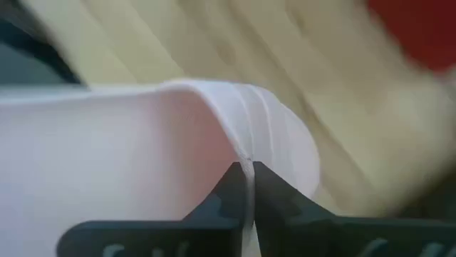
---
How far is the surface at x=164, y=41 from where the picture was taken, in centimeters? 26.1
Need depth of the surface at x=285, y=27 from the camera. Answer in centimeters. 25.9
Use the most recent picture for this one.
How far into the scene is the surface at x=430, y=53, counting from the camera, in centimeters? 22.8
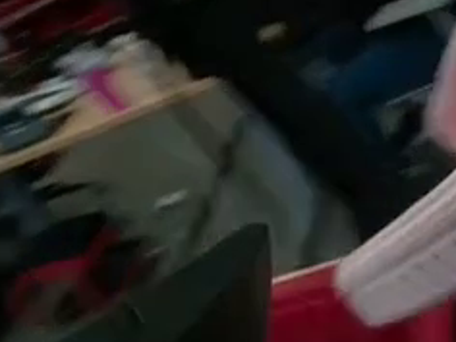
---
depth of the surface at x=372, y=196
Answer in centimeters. 47.2
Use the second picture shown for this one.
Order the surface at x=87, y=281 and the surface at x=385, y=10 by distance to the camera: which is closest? surface at x=385, y=10
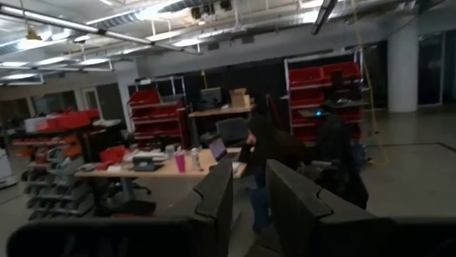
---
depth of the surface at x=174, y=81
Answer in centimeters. 510.0
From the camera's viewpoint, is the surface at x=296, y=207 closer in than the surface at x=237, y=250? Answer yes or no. Yes.
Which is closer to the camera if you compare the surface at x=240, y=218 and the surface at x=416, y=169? surface at x=240, y=218
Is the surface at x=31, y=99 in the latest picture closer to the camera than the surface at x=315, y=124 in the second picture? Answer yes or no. No.
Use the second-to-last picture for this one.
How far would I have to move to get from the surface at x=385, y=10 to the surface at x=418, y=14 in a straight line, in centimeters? 9.5
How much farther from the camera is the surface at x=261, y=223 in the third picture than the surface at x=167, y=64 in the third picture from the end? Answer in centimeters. 194.0
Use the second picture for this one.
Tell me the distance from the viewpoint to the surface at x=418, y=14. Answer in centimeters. 171.2
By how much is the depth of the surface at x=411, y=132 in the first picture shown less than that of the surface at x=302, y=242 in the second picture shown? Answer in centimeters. 211.1
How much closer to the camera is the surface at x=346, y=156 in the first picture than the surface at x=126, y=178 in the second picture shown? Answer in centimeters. 354.5
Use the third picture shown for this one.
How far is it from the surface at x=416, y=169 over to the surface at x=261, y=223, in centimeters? 256.1
